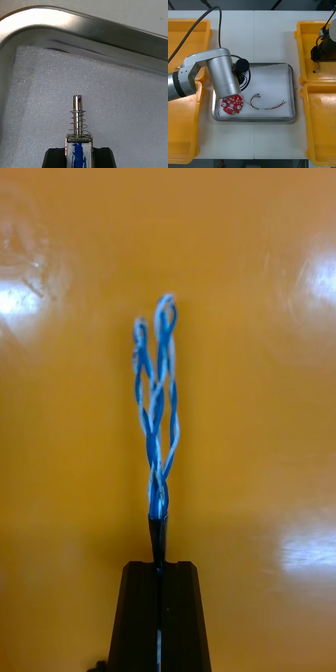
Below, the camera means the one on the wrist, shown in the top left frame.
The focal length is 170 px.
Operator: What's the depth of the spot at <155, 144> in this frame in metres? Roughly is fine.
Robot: 0.13 metres.
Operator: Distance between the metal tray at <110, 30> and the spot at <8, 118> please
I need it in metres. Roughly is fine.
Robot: 0.09 metres.
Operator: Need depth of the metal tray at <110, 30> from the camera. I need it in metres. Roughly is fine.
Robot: 0.09 metres.
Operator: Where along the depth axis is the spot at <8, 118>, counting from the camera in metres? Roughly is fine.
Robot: 0.12 metres.
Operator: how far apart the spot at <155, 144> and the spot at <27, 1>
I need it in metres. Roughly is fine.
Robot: 0.14 metres.
